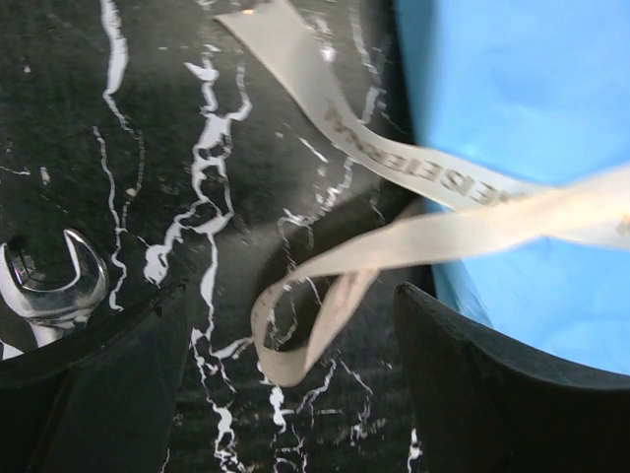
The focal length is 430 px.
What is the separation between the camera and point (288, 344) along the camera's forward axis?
0.245m

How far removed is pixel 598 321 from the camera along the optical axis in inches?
8.96

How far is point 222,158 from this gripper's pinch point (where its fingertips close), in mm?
85

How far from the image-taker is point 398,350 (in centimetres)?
26.5

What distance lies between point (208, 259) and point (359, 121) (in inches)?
4.05

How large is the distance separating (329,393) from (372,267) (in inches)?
3.81

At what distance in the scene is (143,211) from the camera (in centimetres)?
20.0

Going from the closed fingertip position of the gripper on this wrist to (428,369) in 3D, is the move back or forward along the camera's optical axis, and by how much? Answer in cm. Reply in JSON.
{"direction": "back", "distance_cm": 3.8}

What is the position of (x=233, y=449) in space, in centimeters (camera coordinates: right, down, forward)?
(-5.1, 13.3, 26.1)

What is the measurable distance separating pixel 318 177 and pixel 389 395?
153mm

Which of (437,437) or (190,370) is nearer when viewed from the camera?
(437,437)

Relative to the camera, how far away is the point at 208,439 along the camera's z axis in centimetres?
25.4

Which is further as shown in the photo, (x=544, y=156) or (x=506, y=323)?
(x=506, y=323)

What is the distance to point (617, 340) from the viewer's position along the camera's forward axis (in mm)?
231

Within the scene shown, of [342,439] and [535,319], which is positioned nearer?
[535,319]

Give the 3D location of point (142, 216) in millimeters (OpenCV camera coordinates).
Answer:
(-83, -10, 201)

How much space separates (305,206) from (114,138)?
0.313 ft

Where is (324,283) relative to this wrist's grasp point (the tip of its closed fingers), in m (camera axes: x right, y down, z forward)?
(0.013, 0.007, 0.088)

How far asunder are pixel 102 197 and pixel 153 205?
23mm

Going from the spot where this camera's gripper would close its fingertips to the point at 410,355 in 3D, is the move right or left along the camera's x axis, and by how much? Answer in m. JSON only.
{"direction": "right", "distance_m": 0.037}

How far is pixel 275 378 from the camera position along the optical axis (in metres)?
0.247

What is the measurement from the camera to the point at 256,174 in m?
0.208

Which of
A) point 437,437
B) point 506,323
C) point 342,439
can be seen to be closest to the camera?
point 437,437

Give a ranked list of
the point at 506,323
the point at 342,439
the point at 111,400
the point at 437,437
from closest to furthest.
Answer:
the point at 111,400, the point at 437,437, the point at 506,323, the point at 342,439

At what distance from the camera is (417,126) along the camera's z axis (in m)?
0.191

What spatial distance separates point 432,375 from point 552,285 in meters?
0.142

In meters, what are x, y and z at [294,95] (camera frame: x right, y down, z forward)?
(-0.010, -0.066, 0.199)
